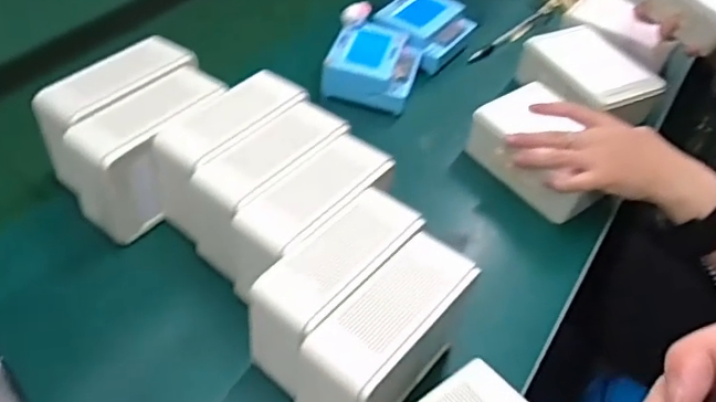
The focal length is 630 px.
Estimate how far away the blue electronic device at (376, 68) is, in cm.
73.5
